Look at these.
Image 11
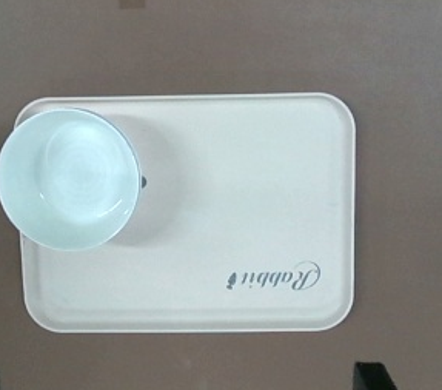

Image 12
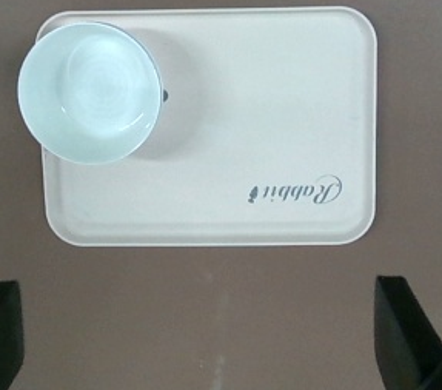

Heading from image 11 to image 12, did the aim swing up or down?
Down

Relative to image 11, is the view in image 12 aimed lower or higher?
Lower

